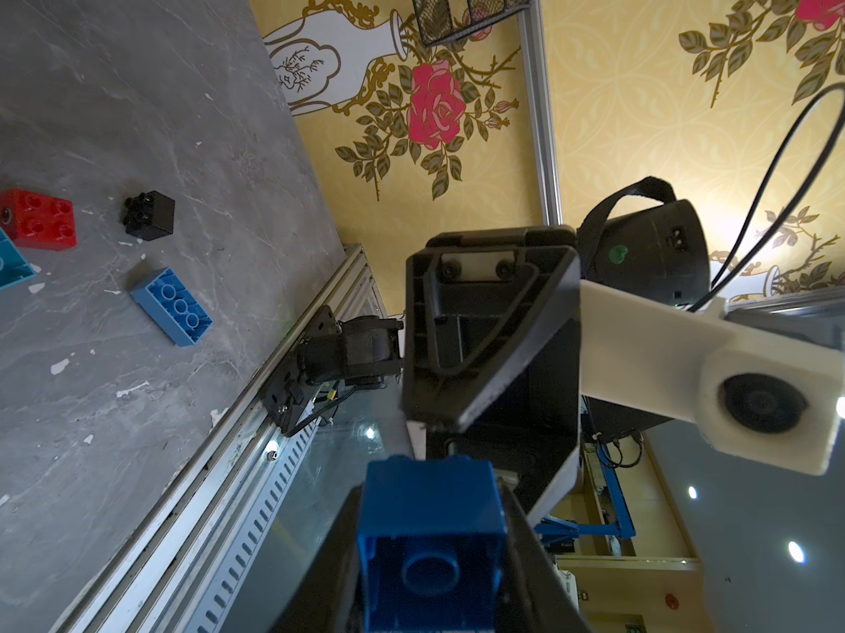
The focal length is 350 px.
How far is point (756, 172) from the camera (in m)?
0.603
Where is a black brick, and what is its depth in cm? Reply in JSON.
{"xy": [149, 215], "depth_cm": 30.3}
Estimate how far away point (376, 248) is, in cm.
77.7
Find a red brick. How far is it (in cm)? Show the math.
Location: (38, 218)
Edges: (33, 248), (38, 193)
Size in pixels = √((38 - 33)² + (248 - 193)²) = 55 px
Actual size ≈ 3.5 cm
Depth = focal length × actual size / size in pixels = 350 × 3.5 / 55 = 22.3 cm
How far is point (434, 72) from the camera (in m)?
0.607
